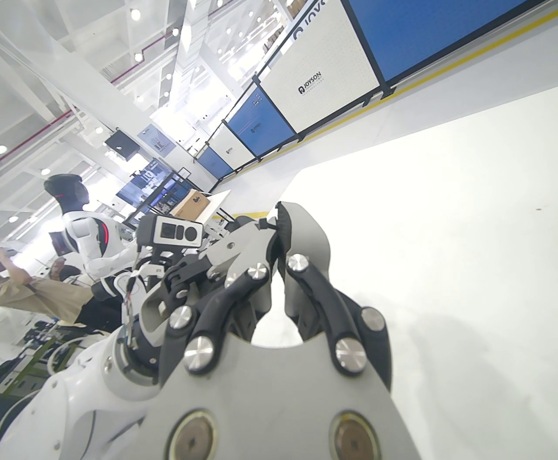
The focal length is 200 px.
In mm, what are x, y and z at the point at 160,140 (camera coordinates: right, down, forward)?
(-2752, -1540, 4005)

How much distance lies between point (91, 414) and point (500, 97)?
1969 millimetres

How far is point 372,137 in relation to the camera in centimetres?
182.1

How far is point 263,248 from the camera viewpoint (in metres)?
0.104

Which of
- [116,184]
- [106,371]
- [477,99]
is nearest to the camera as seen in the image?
[106,371]

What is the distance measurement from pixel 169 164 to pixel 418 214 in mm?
4893

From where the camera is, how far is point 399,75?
6.293 feet

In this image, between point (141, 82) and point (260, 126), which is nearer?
point (260, 126)

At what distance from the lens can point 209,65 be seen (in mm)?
4728

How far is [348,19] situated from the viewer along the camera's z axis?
1744 mm

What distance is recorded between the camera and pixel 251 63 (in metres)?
4.663

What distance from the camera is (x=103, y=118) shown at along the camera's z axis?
3217 millimetres

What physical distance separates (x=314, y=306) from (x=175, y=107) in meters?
6.261

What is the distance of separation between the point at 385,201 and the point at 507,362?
24.5cm

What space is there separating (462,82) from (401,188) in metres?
1.843

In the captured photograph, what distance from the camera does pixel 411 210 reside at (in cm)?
30.6

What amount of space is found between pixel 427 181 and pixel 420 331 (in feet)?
0.744

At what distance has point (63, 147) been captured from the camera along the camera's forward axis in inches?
148.92

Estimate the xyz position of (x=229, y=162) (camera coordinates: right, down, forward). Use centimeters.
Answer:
(-147.2, -121.4, 446.6)

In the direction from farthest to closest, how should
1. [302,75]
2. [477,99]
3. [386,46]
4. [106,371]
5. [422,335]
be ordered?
[302,75], [386,46], [477,99], [422,335], [106,371]

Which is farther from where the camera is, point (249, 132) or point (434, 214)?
point (249, 132)

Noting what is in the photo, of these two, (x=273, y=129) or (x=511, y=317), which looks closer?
(x=511, y=317)

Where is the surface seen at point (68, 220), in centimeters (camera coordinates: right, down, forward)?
(-120.8, 2.6, 103.8)
